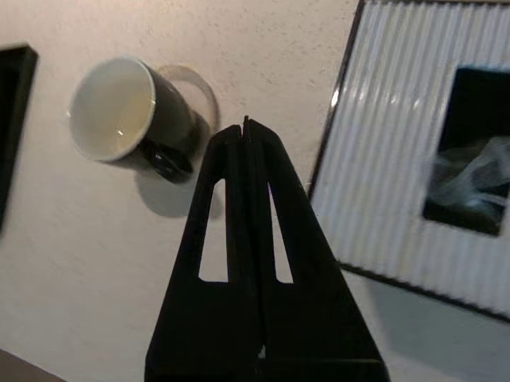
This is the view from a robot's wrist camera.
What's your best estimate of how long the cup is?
I'd say 11.3 centimeters.
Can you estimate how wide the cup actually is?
Maybe 7.9 centimeters.
